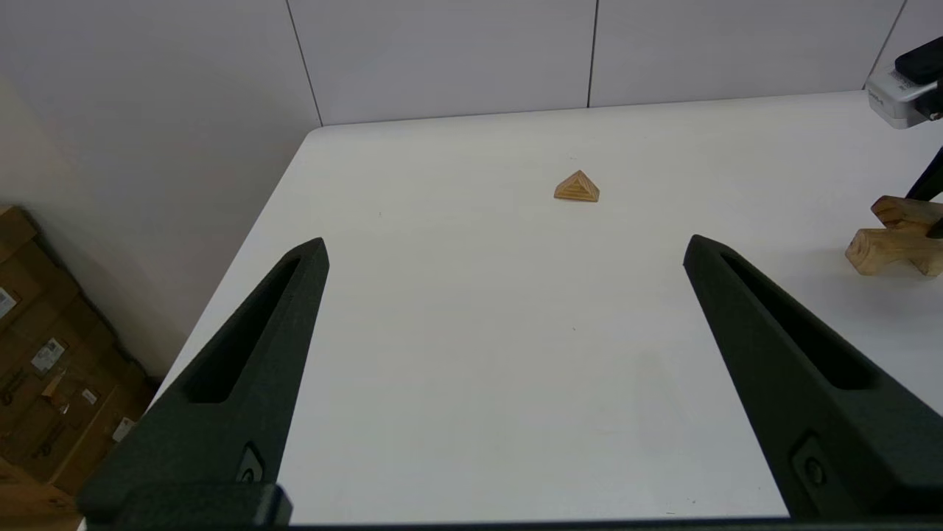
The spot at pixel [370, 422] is 0.0 cm above the table.
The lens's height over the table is 28.7 cm.
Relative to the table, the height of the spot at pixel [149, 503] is 23.3 cm.
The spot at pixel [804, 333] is 21.8 cm above the table.
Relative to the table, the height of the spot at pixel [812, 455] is 21.1 cm.
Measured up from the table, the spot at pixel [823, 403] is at 22.0 cm.
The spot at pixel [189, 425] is 23.1 cm above the table.
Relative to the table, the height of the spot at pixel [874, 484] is 22.1 cm.
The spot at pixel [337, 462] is 0.0 cm above the table.
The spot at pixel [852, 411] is 22.2 cm above the table.
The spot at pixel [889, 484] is 22.2 cm above the table.
